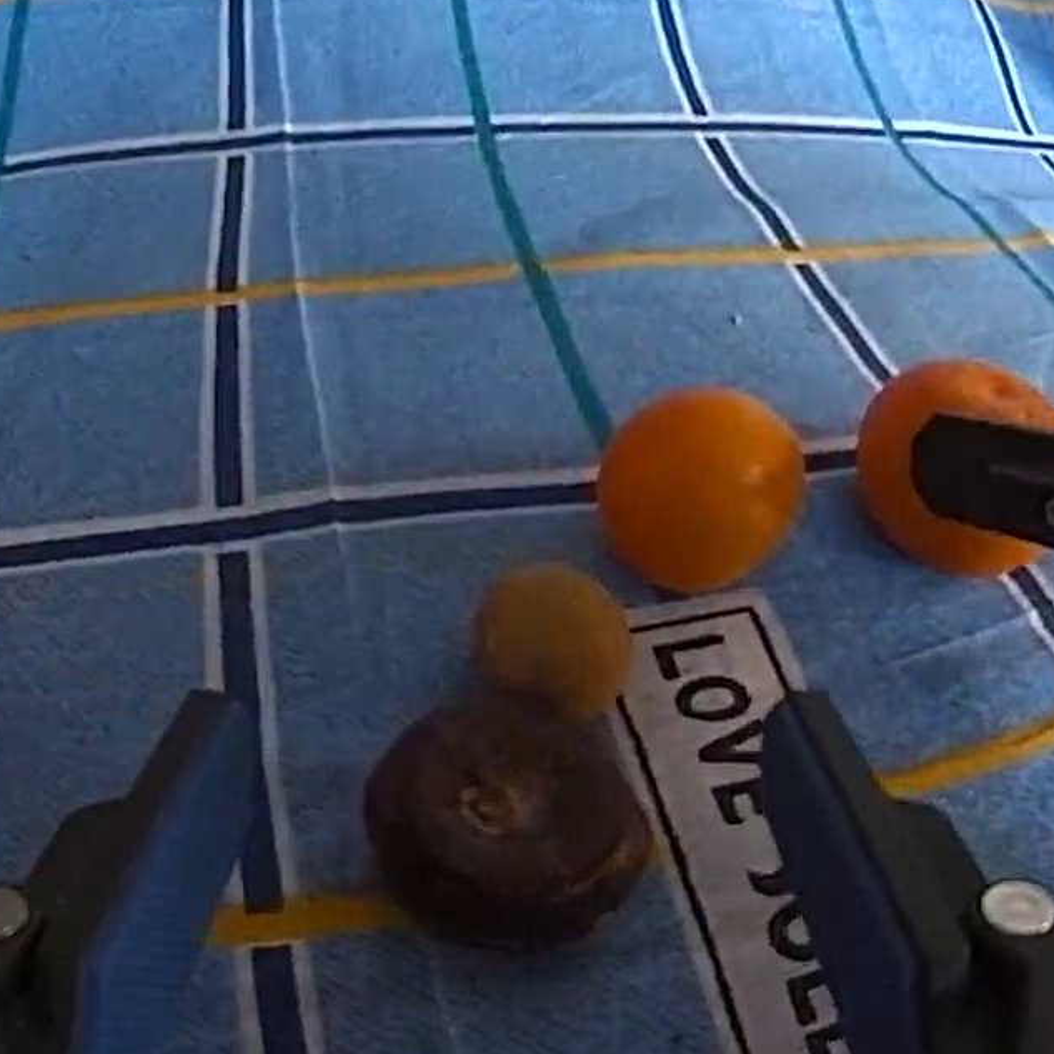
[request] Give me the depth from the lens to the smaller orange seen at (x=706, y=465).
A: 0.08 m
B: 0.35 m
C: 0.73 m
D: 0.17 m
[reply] D
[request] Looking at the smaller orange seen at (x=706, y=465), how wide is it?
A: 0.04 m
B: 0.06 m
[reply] A
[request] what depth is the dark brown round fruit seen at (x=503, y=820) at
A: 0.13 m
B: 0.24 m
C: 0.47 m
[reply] A
